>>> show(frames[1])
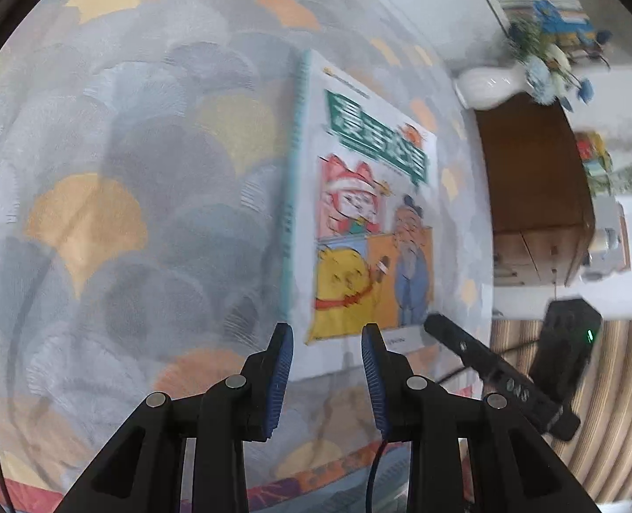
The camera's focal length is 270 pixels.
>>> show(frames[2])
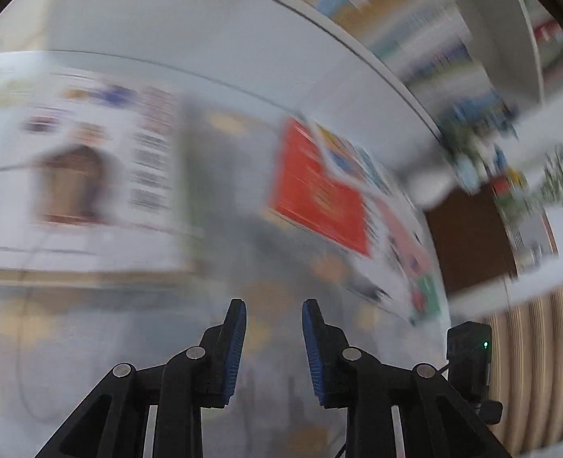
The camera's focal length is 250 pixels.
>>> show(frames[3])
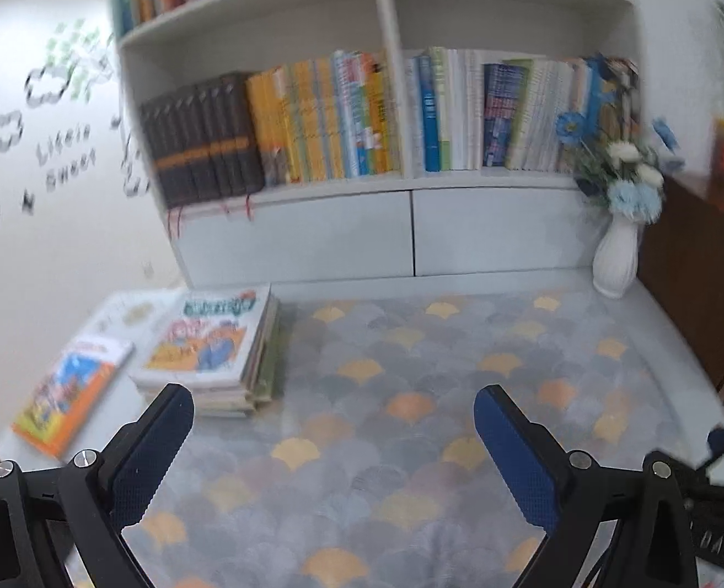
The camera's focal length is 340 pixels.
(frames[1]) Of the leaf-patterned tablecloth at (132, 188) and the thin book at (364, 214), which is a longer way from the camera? the thin book
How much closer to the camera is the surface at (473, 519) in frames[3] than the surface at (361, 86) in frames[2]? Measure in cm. 12.2cm
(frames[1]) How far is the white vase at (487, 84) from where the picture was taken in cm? 36.5cm
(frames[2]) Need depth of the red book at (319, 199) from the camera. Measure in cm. 34.8cm
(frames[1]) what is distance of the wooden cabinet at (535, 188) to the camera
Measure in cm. 39.1cm
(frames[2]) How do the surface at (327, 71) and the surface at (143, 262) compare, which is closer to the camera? the surface at (143, 262)
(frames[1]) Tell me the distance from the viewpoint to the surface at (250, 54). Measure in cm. 12.3cm
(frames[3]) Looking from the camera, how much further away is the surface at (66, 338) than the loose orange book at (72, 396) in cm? 77.3cm
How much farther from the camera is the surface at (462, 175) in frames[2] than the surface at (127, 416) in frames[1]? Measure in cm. 39.4cm
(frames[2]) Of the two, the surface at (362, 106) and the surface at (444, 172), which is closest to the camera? the surface at (362, 106)
